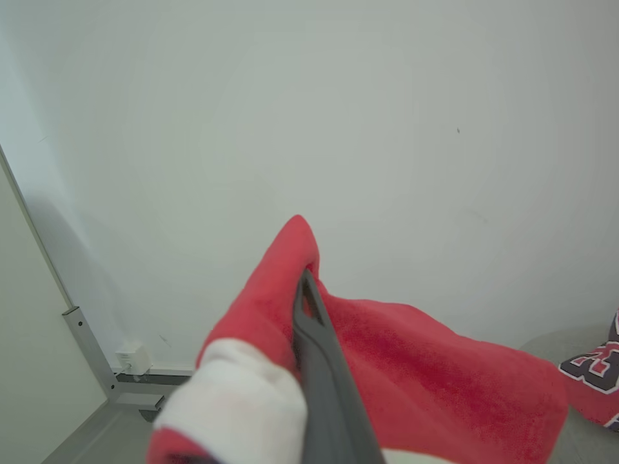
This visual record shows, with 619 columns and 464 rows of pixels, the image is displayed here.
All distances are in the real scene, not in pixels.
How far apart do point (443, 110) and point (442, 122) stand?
0.019m

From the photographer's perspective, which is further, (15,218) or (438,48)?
(15,218)

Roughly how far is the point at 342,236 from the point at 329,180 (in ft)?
0.406

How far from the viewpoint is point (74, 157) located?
0.833m

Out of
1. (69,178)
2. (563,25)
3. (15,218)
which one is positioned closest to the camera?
(563,25)

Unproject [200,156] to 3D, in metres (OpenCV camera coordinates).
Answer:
(-0.251, -0.175, 0.731)

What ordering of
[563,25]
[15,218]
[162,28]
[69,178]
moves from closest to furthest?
1. [563,25]
2. [162,28]
3. [15,218]
4. [69,178]

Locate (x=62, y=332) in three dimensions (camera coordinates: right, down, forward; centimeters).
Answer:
(-67.5, 27.1, 79.8)

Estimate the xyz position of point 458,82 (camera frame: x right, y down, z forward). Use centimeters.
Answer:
(25.1, -25.3, 55.8)

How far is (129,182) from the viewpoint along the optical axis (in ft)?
2.656

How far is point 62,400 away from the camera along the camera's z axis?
758mm

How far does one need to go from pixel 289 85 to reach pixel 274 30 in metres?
0.098

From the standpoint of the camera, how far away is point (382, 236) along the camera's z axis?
0.673 meters

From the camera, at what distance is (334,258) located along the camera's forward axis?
2.356 ft

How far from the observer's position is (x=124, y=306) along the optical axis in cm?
96.7

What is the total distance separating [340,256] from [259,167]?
0.264 metres

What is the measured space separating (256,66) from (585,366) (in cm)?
68.1

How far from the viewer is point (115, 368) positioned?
3.415ft

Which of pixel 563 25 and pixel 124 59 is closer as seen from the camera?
pixel 563 25

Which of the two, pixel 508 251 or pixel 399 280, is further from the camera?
pixel 399 280

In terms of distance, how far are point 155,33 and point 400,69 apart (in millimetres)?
509

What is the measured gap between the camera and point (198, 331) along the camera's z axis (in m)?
0.909

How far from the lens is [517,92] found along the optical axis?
21.22 inches
